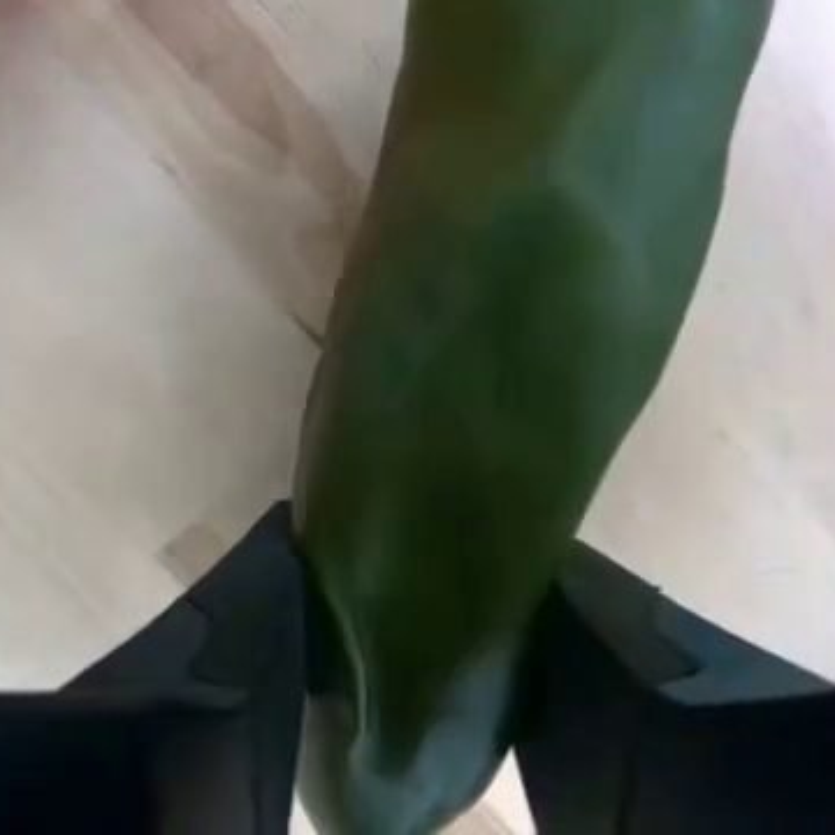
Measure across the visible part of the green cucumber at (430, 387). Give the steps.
Actual size ≈ 3.2 cm
Opposite edges: (320, 359), (621, 436)
Apparent size = √((621 - 320)² + (436 - 359)²) = 311 px
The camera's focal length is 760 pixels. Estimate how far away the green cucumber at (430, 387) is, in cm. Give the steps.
Depth = focal length · actual size / apparent size = 760 · 3.2 / 311 = 7.8 cm
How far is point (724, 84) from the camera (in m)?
0.069
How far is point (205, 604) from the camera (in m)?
0.074
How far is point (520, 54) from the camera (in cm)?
6.7
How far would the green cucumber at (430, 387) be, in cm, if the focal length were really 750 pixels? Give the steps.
Depth = focal length · actual size / apparent size = 750 · 3.2 / 311 = 7.7 cm
